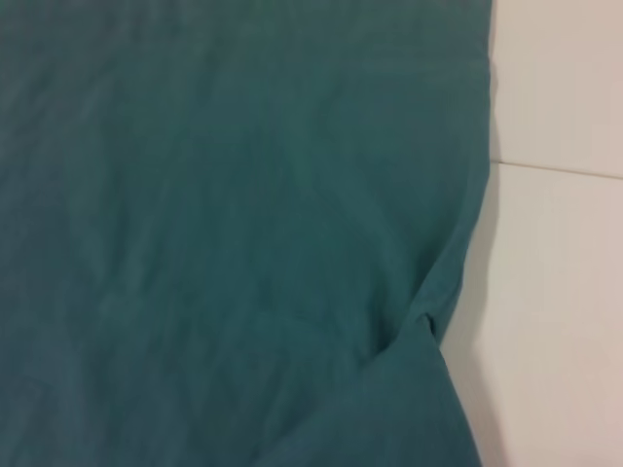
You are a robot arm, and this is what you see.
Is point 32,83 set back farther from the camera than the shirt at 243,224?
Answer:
yes
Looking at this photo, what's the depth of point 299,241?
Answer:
I'd say 280 millimeters.
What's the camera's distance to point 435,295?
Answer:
Somewhere near 255 millimeters.
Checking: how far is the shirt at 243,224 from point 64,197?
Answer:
Just about 95 millimeters.
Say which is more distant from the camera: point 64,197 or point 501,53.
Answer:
The farther one is point 501,53.
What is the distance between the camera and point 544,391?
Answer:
About 232 millimeters from the camera.
